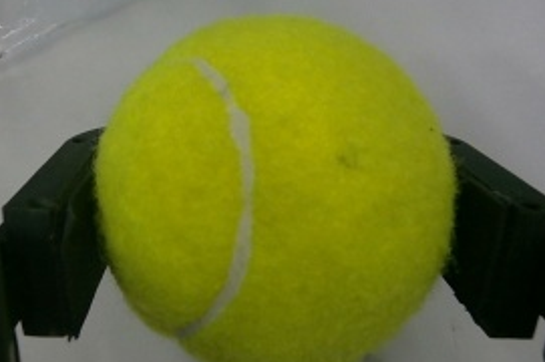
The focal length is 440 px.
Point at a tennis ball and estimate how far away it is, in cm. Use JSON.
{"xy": [274, 165], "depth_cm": 6.1}
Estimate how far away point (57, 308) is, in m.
0.068
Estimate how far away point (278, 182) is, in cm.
6.0
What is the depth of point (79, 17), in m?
0.155
